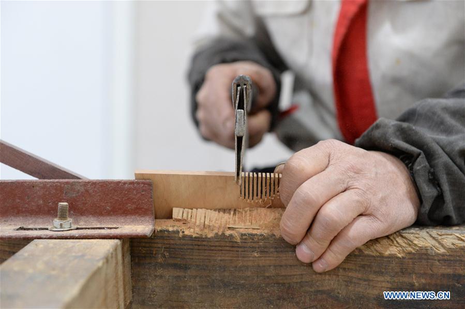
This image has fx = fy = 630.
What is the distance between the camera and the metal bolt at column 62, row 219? The camera is 0.515 m from the metal bolt at column 62, row 219.
